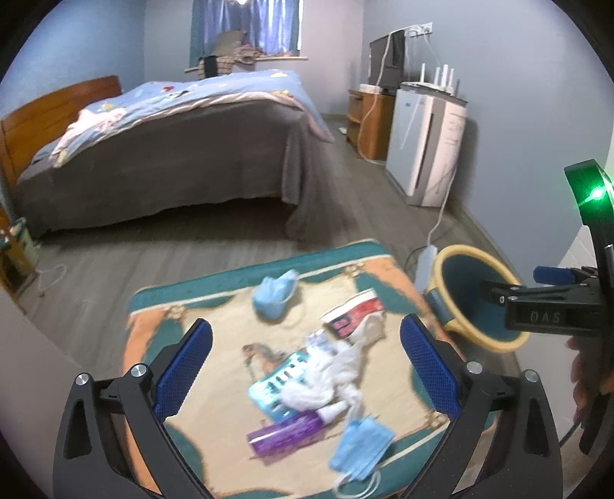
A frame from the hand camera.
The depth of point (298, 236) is 87 cm.
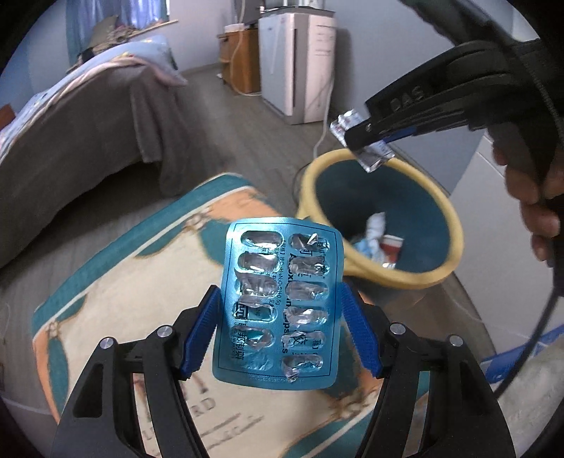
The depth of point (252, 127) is 96 cm.
